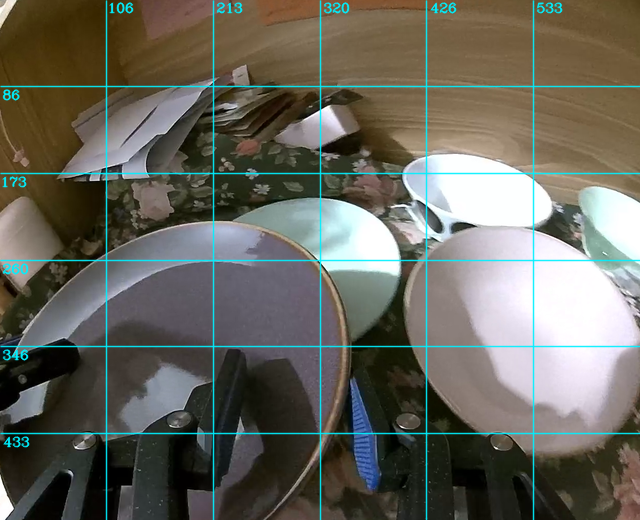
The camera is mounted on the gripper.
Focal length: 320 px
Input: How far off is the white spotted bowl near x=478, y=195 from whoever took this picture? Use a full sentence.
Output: The range from the camera to the white spotted bowl near x=478, y=195 is 29.9 centimeters.
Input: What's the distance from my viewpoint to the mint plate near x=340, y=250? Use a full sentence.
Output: Seen from the camera, the mint plate near x=340, y=250 lies at a depth of 27.5 centimeters.
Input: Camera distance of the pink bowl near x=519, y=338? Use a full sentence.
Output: Relative to the camera, the pink bowl near x=519, y=338 sits at a depth of 17.9 centimeters.
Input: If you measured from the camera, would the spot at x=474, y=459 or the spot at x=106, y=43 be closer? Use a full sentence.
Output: Weighing the spot at x=474, y=459 against the spot at x=106, y=43 for camera distance, the nearer is the spot at x=474, y=459.
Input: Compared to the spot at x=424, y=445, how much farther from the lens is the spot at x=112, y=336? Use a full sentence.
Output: The depth gap between the spot at x=424, y=445 and the farther spot at x=112, y=336 is 8.1 centimeters.
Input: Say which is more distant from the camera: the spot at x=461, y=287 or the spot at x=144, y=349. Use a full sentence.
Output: Between the spot at x=461, y=287 and the spot at x=144, y=349, the greater distance from the camera belongs to the spot at x=461, y=287.
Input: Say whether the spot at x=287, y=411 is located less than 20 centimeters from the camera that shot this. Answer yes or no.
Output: Yes.
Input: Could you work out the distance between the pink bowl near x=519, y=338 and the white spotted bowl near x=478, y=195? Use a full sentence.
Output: A straight line from the pink bowl near x=519, y=338 to the white spotted bowl near x=478, y=195 would be 17.1 centimeters long.
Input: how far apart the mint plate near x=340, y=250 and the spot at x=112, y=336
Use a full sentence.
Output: The vector from the mint plate near x=340, y=250 to the spot at x=112, y=336 has a length of 19.1 centimeters.
